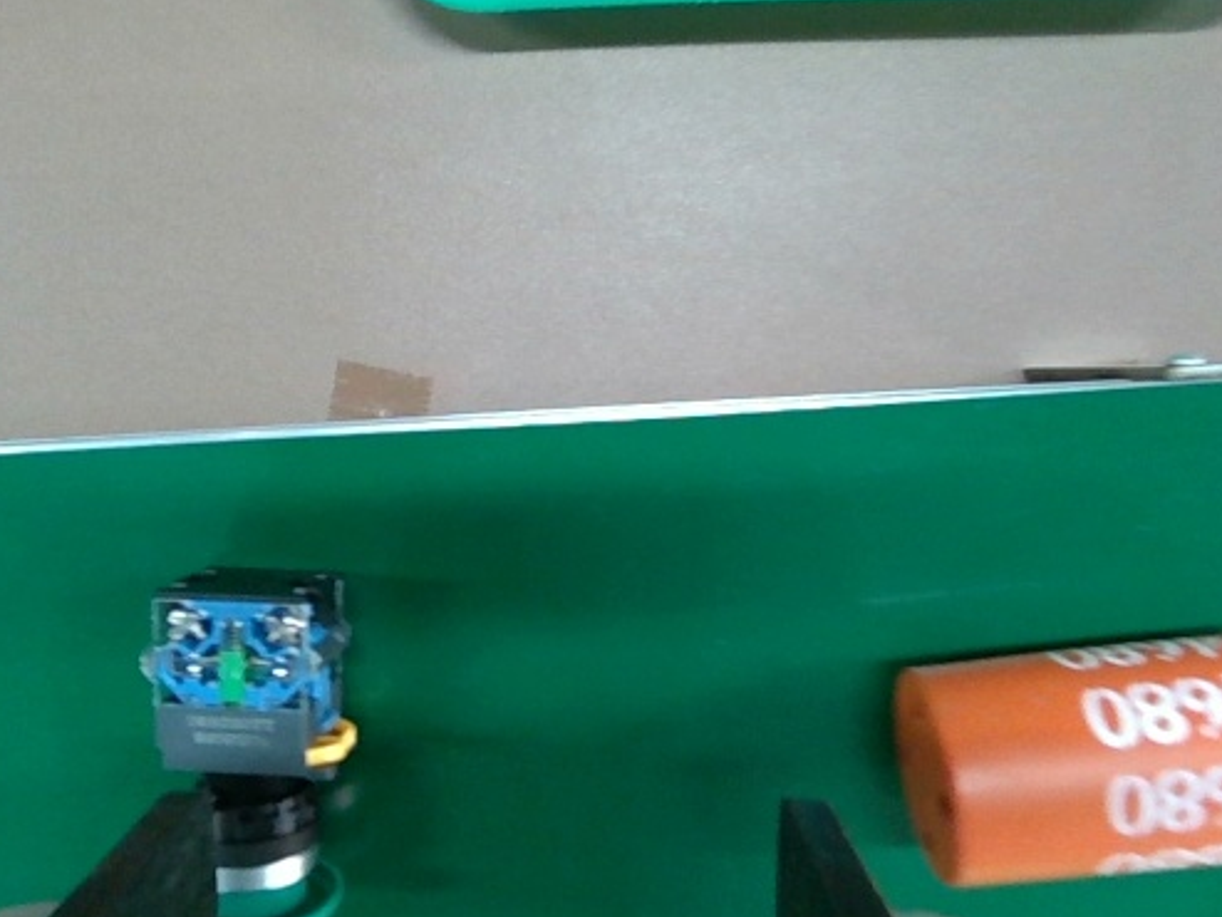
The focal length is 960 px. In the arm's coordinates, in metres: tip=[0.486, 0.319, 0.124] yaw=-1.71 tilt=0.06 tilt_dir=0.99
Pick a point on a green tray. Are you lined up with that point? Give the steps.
Green tray: at (638, 630)
Going straight down, the gripper lands at: (534, 707)
Gap right in the image ≈ 0.024 m
Gap up in the image ≈ 0.018 m
Image right, in the arm's axes = (cos(yaw), sin(yaw)) = (cos(-1.71), sin(-1.71)) = (-0.139, -0.990)
Image up, in the arm's axes = (-sin(yaw), cos(yaw)) = (0.990, -0.139)
Move = gap right × image right + gap up × image up = 0.024 × (-0.139, -0.990) + 0.018 × (0.990, -0.139) = (0.014, -0.026) m
New position = tip + move = (0.486, 0.319) + (0.014, -0.026) = (0.500, 0.293) m
Distance to move = √(0.014² + (-0.026)²) = 0.030 m
Lined up (within 0.02 m)? 0.030 ≥ 0.02, so no
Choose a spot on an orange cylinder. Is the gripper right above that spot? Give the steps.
Orange cylinder: at (1166, 752)
Going straight down, the gripper lands at: (534, 707)
Gap right in the image ≈ 0.128 m
Gap up in the image ≈ 0.000 m
Image right, in the arm's axes = (cos(yaw), sin(yaw)) = (cos(-1.71), sin(-1.71)) = (-0.139, -0.990)
Image up, in the arm's axes = (-sin(yaw), cos(yaw)) = (0.990, -0.139)
Move = gap right × image right + gap up × image up = 0.128 × (-0.139, -0.990) + 0.000 × (0.990, -0.139) = (-0.018, -0.127) m
New position = tip + move = (0.486, 0.319) + (-0.018, -0.127) = (0.468, 0.192) m
Distance to move = √((-0.018)² + (-0.127)²) = 0.128 m
Lined up (within 0.02 m)? 0.128 ≥ 0.02, so no
